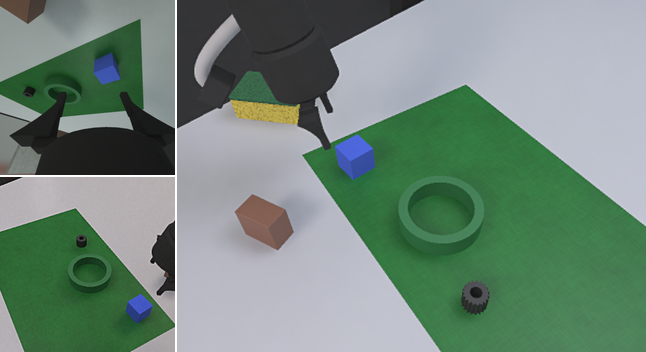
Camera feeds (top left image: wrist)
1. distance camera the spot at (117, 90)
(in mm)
About 240 mm.
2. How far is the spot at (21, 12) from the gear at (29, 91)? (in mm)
Just about 215 mm.
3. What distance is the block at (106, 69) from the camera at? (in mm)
That's 143 mm.
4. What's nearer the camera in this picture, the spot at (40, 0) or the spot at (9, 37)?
Looks like the spot at (40, 0).
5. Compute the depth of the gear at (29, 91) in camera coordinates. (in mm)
I'd estimate 257 mm.
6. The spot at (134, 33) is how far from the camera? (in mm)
Looks like 131 mm.
